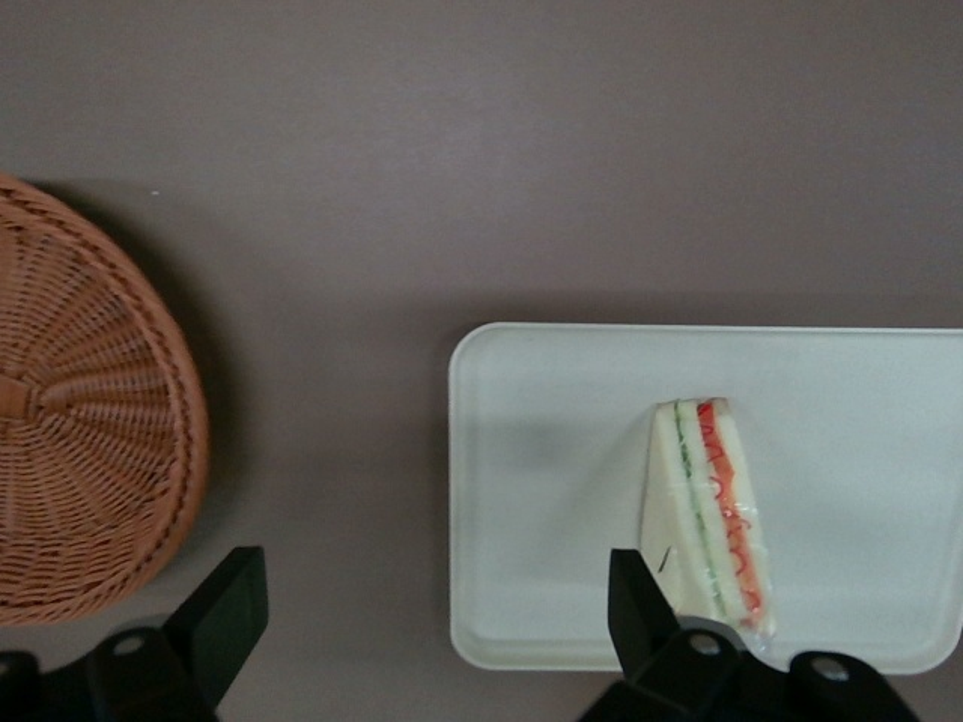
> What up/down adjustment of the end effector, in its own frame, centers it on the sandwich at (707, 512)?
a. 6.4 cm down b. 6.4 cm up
a
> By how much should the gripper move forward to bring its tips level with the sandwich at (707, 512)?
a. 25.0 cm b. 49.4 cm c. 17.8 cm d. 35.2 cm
c
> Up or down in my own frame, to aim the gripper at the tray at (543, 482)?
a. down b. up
a
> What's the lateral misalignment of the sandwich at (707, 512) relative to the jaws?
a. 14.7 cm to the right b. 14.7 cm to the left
a
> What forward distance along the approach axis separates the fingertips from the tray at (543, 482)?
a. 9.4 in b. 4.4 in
a
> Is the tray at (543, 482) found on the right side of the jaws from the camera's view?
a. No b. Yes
b
